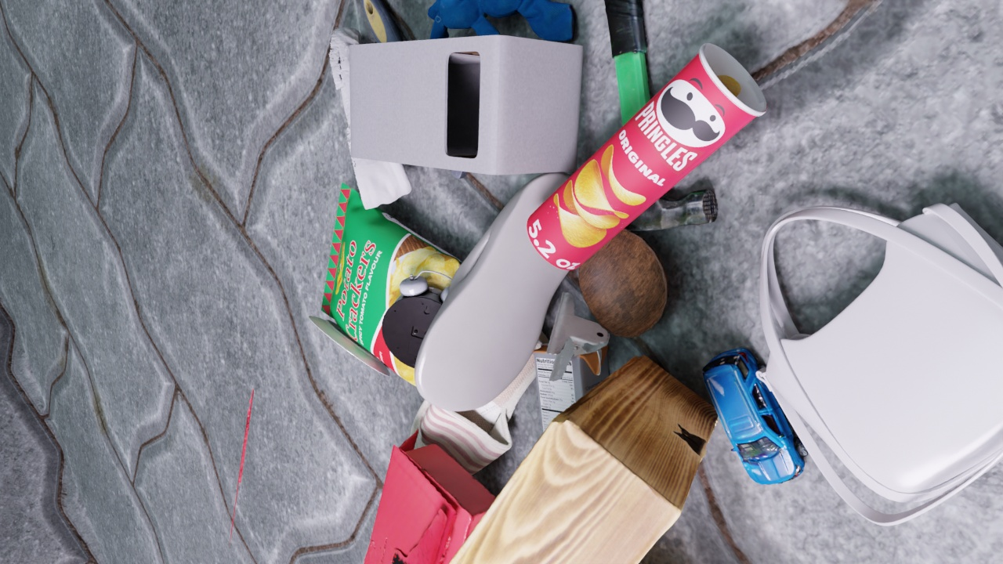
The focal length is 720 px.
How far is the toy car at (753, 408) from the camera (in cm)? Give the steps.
Endpoints: (718, 354), (785, 482)
Actual span ≈ 12.5 cm
Span in the image = √((785 - 718)² + (482 - 354)²) = 144 px
Distance from the camera = focal length · actual span / span in the image = 720 · 12.5 / 144 = 62.5 cm
